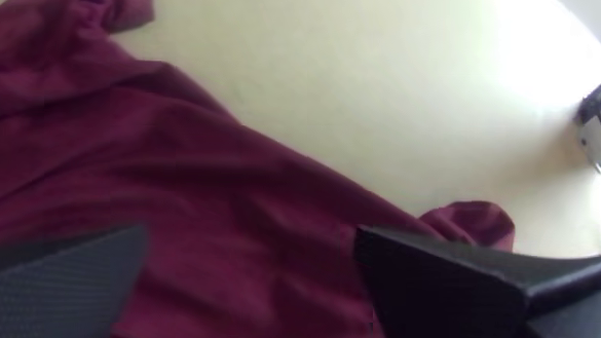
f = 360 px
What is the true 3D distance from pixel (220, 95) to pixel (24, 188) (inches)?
approx. 6 inches

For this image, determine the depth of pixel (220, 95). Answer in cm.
approx. 25 centimetres

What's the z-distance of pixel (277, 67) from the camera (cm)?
approx. 27 centimetres

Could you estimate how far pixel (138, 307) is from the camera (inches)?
approx. 7 inches

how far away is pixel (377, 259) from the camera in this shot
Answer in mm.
approx. 98 millimetres

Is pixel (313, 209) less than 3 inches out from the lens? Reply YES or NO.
NO

